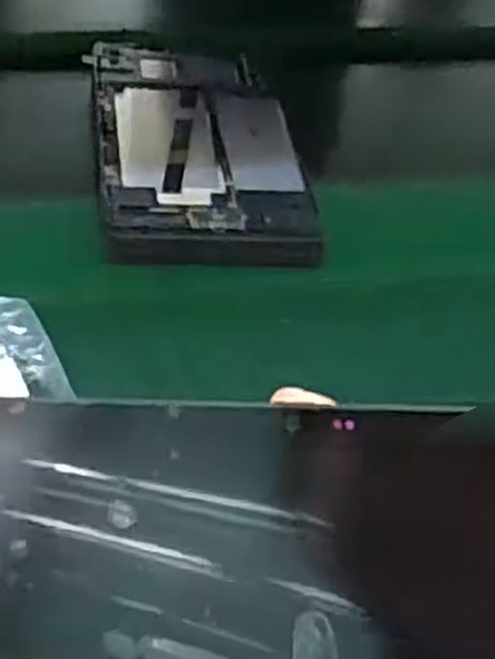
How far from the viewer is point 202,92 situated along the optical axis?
2.351 ft

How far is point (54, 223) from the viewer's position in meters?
0.719

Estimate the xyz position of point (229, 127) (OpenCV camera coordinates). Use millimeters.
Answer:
(-18, -155, 691)

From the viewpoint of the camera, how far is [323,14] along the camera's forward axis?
1.225 meters

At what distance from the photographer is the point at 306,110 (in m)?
1.282

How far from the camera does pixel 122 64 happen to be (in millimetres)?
723

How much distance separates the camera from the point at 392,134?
5.899 ft

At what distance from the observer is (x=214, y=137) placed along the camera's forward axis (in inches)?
26.54

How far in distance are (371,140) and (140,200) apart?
1.280 meters

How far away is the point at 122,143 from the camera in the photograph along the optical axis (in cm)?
64.3

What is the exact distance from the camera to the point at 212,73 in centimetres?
74.0

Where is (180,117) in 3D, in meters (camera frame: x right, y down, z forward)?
(-0.056, -0.163, 0.685)

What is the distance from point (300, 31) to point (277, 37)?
1.23 inches

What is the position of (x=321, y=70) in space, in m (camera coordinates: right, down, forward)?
(0.093, -0.352, 1.259)

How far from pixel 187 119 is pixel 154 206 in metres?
0.119
